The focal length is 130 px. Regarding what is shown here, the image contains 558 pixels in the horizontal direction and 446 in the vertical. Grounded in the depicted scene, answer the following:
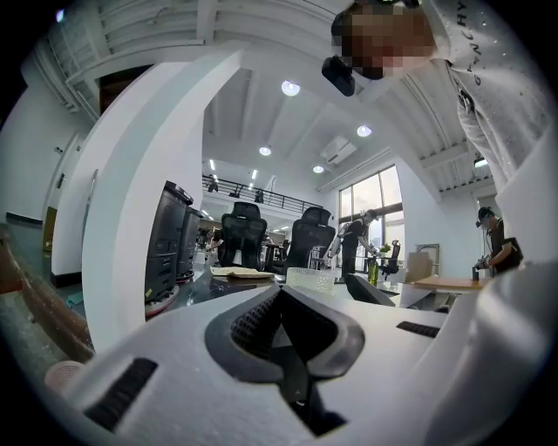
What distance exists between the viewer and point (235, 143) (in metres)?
5.490

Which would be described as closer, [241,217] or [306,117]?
[241,217]

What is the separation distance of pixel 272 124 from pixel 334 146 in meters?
2.856

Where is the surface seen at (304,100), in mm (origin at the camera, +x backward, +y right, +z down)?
(-3683, 873, -4350)

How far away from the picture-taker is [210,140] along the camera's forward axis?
520.8 cm

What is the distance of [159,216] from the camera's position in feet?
2.427

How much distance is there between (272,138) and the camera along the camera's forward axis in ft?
17.371

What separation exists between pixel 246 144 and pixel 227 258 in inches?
234.56

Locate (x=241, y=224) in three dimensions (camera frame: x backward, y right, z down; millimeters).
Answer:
(-1356, -414, 27)

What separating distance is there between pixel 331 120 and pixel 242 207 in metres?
5.266

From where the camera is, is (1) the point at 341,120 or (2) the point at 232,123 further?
(2) the point at 232,123

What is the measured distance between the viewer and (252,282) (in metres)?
0.427

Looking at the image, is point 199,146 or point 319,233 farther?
point 199,146

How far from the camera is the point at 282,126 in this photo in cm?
481.4

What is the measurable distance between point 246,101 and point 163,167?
569.3 centimetres

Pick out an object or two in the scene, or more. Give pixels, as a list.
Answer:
- cup (311,277)

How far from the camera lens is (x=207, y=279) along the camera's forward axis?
35.9 cm

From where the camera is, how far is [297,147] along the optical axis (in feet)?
18.112
